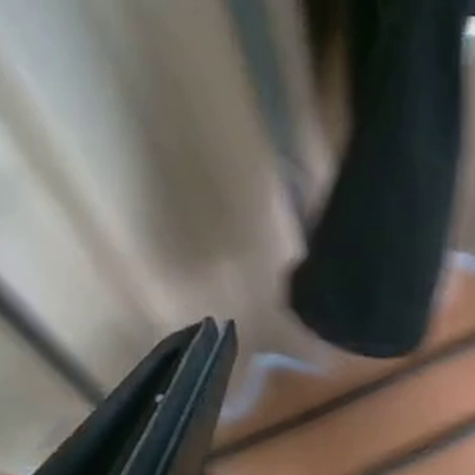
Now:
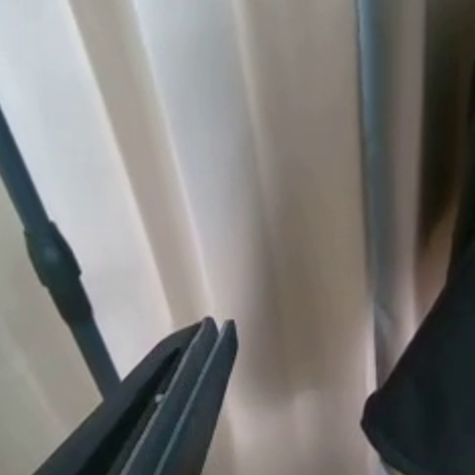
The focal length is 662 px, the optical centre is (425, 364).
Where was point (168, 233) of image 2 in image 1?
[18, 117]
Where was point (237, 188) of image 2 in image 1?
[84, 47]
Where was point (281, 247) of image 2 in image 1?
[156, 107]
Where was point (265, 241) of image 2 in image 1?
[136, 103]
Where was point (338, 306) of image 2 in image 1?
[237, 162]
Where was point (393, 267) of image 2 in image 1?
[287, 109]
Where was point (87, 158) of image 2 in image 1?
out of view
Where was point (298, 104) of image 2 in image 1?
out of view
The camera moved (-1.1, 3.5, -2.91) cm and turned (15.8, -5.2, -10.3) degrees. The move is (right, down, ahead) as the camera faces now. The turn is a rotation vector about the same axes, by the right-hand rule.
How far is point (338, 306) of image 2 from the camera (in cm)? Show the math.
In image 1: (237, 162)
Lens distortion: small
Corrected for the turn = (237, 162) rotated by (-15.8, 5.2, 10.3) degrees = (328, 329)
Disparity in y = 329 - 306 = 23 px
Pixels from centre = 329 - 364 = -35 px
Depth = (focal length * move down - pixels from centre * move ahead) / disparity = (662 * 3.5 - (-35) * (-2.91)) / 23 = (2317 - 101.85) / 23 = 2215.15 / 23 = 96.3 cm
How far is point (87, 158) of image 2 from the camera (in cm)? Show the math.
In image 1: out of view, so can't triangulate
Depth: about 69.0 cm
